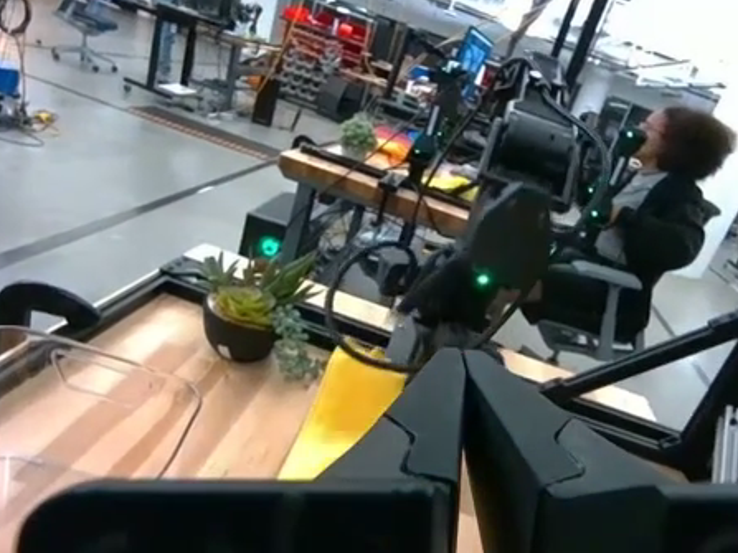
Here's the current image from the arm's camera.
**Question:** From this vantage point, how far off is pixel <507, 7>? I need it in metres. Format: JSON
**Answer:** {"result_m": 4.31}

**Question:** depth check: pixel <27, 324> vs pixel <352, 76>, which is farther
Format: JSON
**Answer:** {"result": "pixel <352, 76>"}

**Question:** Compute the depth of pixel <137, 98> in camera coordinates. I need it in metres. Format: JSON
**Answer:** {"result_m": 5.22}

**Question:** What's the range from the camera to pixel <53, 14>? I need it in metres. Format: JSON
**Answer:** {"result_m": 5.11}

**Question:** In the actual world, pixel <53, 14> is how far from pixel <37, 278>? I need it in metres. Format: JSON
**Answer:** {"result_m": 4.03}

